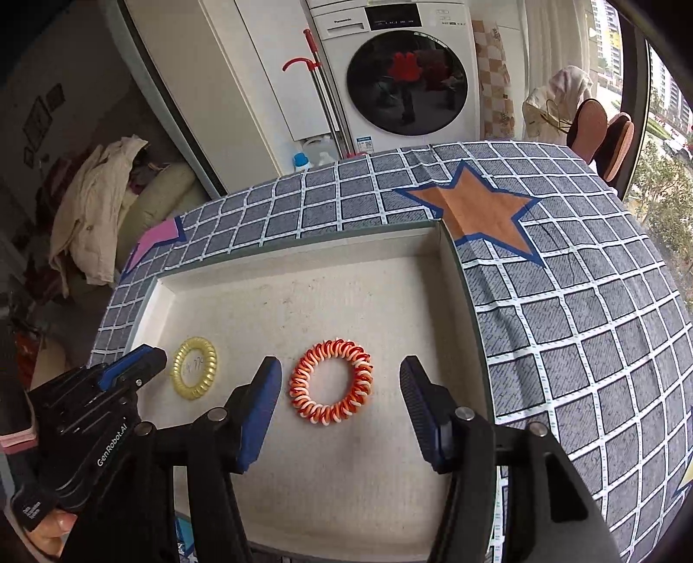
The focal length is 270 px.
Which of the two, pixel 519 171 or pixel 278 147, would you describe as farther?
pixel 278 147

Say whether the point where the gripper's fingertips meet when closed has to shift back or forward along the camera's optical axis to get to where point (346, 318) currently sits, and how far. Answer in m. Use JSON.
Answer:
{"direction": "forward", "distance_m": 0.061}

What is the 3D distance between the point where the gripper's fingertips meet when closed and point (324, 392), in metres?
0.044

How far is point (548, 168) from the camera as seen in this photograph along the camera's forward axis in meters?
0.230

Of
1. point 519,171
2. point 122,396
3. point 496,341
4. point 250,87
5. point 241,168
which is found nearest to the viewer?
point 122,396

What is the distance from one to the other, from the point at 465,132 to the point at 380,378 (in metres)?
1.212

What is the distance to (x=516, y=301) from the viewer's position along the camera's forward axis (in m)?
0.162

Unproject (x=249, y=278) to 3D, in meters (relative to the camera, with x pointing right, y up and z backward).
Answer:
(-0.083, 0.016, -0.238)

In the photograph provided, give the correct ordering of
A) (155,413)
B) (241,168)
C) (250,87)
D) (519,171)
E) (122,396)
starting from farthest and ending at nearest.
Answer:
(241,168), (250,87), (519,171), (155,413), (122,396)

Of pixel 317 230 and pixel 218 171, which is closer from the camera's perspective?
pixel 317 230

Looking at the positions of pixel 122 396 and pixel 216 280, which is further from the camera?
pixel 216 280

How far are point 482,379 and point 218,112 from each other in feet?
3.312

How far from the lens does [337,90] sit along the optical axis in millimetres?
821

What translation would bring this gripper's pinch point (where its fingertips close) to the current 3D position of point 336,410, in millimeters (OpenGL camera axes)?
(-3, -31, -18)

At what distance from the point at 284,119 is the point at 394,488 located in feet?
4.235

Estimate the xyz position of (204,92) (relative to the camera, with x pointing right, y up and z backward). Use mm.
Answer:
(-453, 683, -612)

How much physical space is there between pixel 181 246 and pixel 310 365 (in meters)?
0.284

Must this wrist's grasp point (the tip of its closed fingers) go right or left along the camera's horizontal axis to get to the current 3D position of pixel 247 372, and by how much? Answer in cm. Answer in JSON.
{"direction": "left", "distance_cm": 7.0}

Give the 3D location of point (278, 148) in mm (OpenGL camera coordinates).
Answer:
(-239, 578, -916)

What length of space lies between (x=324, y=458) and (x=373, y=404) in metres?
0.045

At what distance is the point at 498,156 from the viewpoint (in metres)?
0.258

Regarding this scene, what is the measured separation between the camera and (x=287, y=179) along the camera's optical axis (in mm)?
331

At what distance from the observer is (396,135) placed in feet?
3.256

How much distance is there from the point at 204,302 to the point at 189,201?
35.96 inches

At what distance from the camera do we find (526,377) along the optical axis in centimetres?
13.2

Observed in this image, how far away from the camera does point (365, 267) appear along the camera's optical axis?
212 millimetres

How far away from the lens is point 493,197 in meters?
0.224
